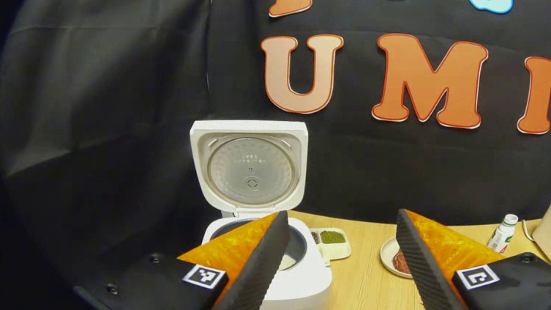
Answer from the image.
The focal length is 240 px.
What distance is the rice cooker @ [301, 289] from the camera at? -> 30.3 cm
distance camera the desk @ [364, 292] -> 42.4 cm
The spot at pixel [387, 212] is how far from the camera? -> 74.6 cm
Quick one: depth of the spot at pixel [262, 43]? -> 82.2 cm
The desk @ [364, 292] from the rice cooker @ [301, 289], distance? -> 23.2 cm
